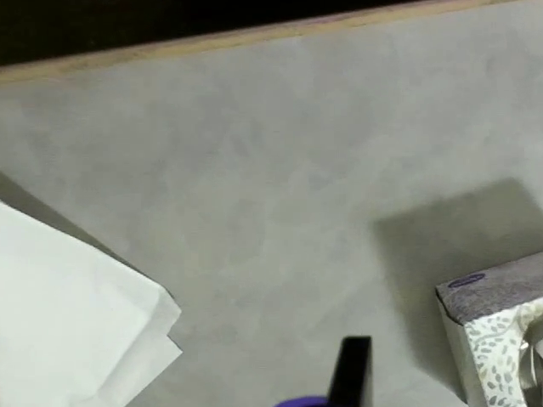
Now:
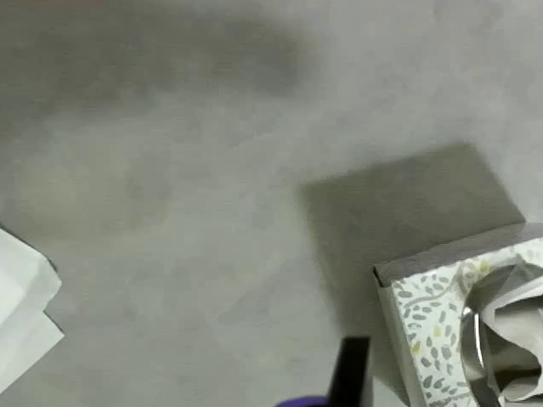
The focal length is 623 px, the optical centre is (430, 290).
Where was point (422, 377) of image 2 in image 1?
[488, 397]
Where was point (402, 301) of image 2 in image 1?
[472, 338]
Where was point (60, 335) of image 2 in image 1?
[179, 352]
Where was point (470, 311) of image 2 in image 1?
[527, 345]
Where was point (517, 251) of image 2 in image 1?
out of view
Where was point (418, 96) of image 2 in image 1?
[472, 141]
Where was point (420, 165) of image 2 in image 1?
[474, 200]
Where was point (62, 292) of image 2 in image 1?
[181, 318]
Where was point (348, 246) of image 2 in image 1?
[413, 271]
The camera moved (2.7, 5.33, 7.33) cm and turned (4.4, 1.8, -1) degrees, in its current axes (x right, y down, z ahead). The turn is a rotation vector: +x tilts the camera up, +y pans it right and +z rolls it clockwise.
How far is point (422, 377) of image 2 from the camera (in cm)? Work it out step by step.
In image 1: (488, 397)
Lens distortion: small
With the camera's turn undone = (488, 397) rotated by (-4.4, -1.8, 1) degrees = (467, 448)
Shift in y = 448 - 377 = 71 px
Pixels from centre = 448 - 290 = 158 px
Depth = (focal length * move down - pixels from centre * move ahead) / shift = (623 * 5.33 - 158 * 7.33) / 71 = (3320.59 - 1158.14) / 71 = 2162.45 / 71 = 30.5 cm
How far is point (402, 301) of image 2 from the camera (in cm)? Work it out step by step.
In image 1: (472, 338)
Lens distortion: small
With the camera's turn undone = (472, 338) rotated by (-4.4, -1.8, 1) degrees = (451, 387)
Shift in y = 387 - 301 = 86 px
Pixels from centre = 387 - 290 = 97 px
Depth = (focal length * move down - pixels from centre * move ahead) / shift = (623 * 5.33 - 97 * 7.33) / 86 = (3320.59 - 711.01) / 86 = 2609.58 / 86 = 30.3 cm
